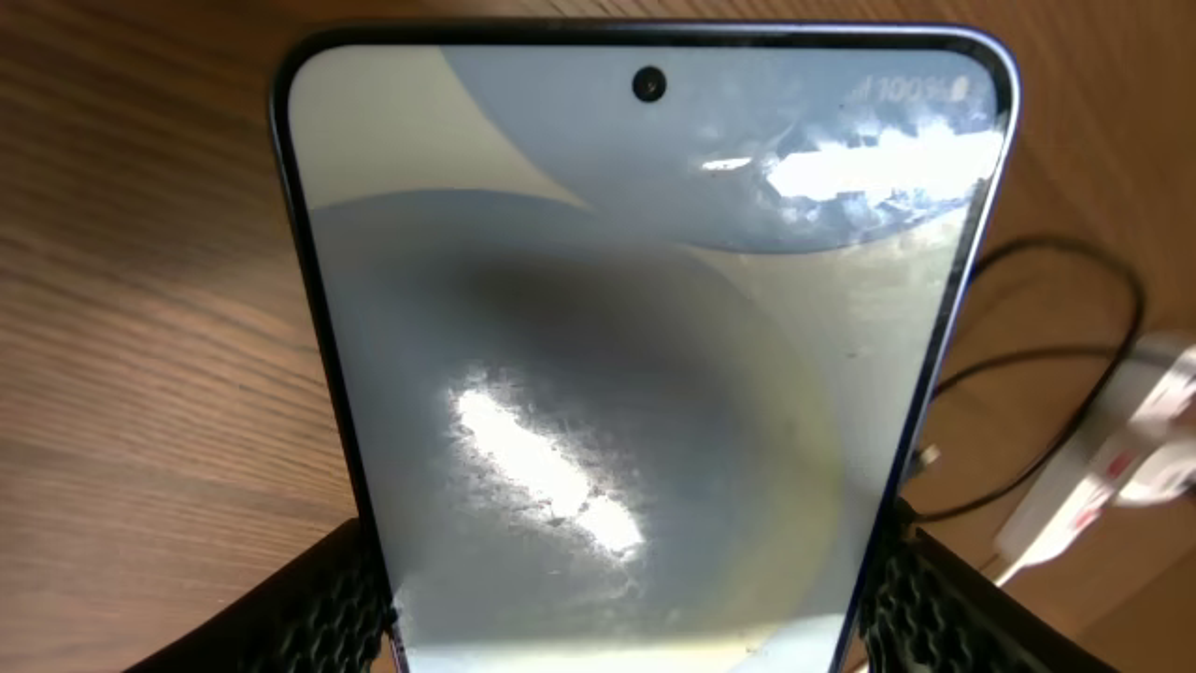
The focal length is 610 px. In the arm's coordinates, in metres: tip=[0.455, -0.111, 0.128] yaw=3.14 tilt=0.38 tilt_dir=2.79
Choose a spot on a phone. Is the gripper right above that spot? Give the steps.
Phone: at (638, 217)
Where the gripper would land: (592, 552)
Offset right in the picture ≈ 0.006 m
Offset up in the picture ≈ 0.055 m
Picture right, in the arm's axes = (cos(yaw), sin(yaw)) = (cos(3.14), sin(3.14)) = (-1.000, 0.002)
Picture up, in the arm's axes = (-sin(yaw), cos(yaw)) = (-0.002, -1.000)
Move = offset right * picture right + offset up * picture up = 0.006 * (-1.000, 0.002) + 0.055 * (-0.002, -1.000) = (-0.006, -0.055) m
New position = tip + move = (0.455, -0.111) + (-0.006, -0.055) = (0.449, -0.166) m
Distance to move = sqrt((-0.006)^2 + (-0.055)^2) = 0.055 m
Lined up (within 0.02 m)? 0.055 >= 0.02, so no
